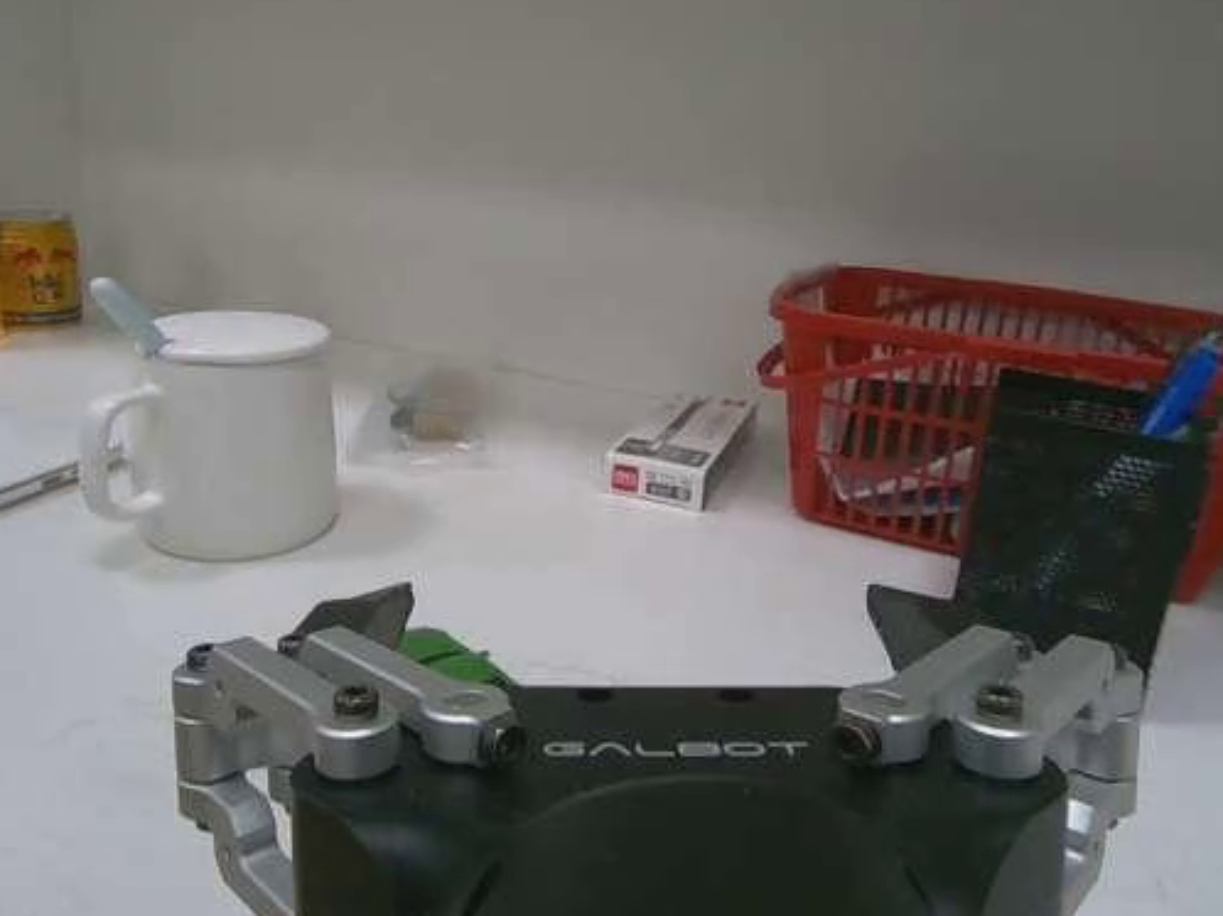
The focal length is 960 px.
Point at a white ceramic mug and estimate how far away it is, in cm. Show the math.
Position in the image: (232, 455)
Edges: (82, 435), (332, 435)
Size in pixels = 332 - 82 = 250 px
Actual size ~ 10.6 cm
Depth = focal length * actual size / size in pixels = 960 * 10.6 / 250 = 40.7 cm
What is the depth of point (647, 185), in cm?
67.9
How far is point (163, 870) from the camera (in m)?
0.260
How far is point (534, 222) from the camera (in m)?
0.722
